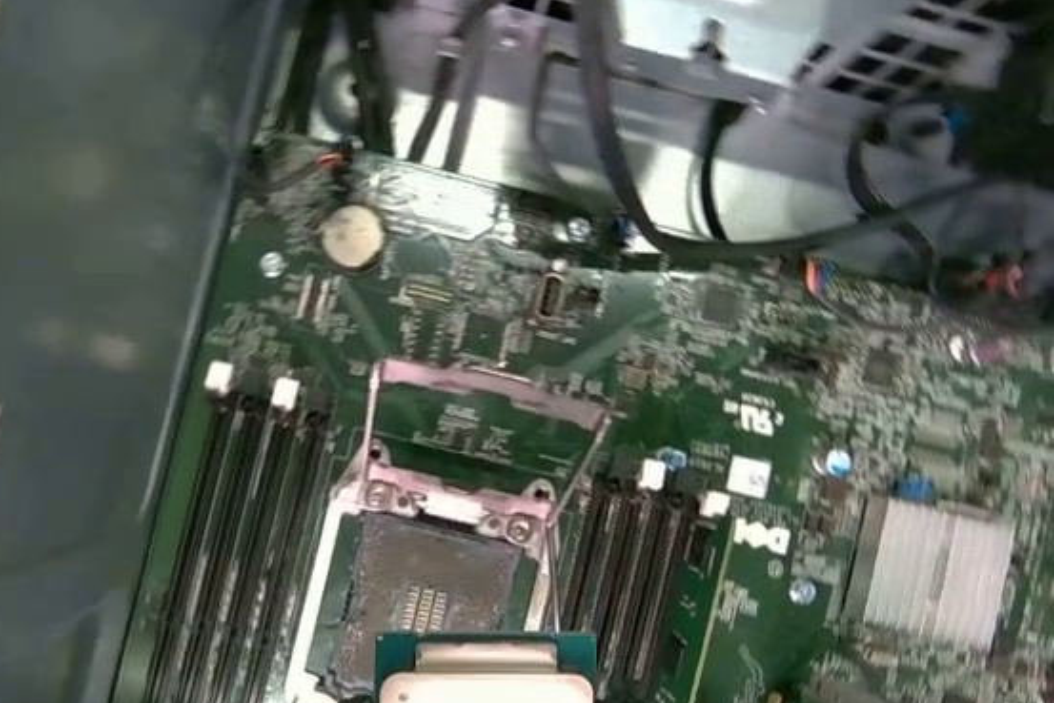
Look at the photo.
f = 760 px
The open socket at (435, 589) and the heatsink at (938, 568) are 16 centimeters apart.
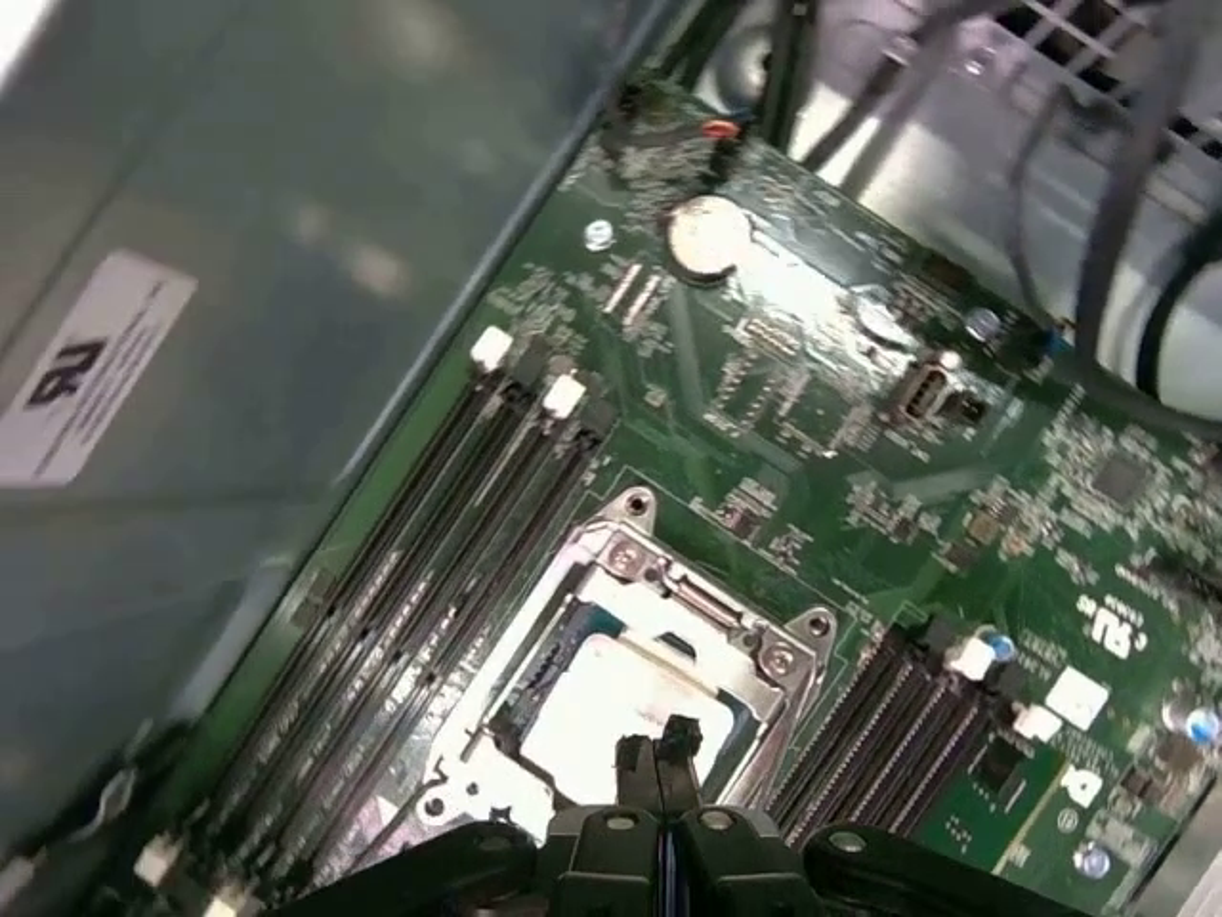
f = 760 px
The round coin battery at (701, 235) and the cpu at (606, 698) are 12 centimeters apart.
